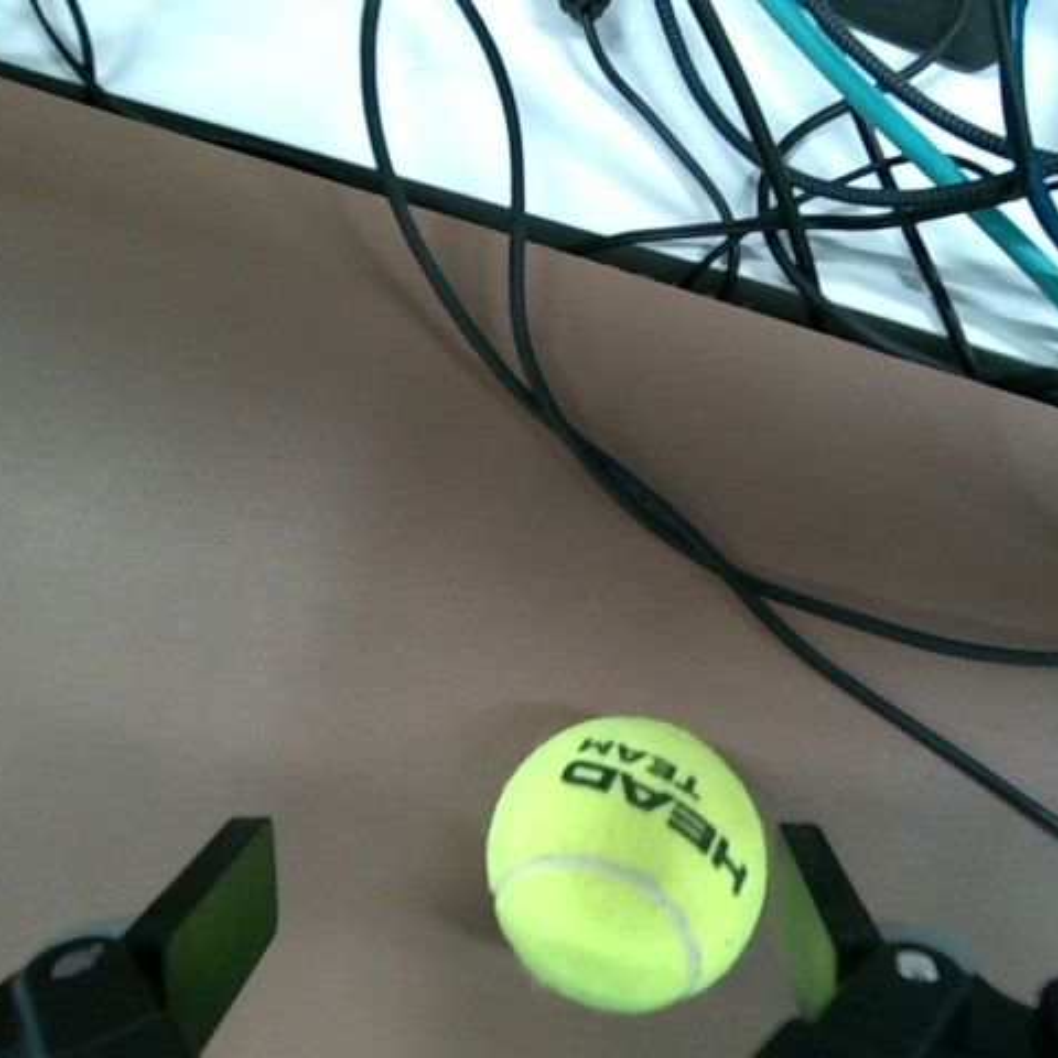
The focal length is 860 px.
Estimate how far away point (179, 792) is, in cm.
23.0
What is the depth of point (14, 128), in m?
0.255
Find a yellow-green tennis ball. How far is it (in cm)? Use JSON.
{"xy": [629, 860], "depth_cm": 18.0}
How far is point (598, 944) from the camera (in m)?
0.181
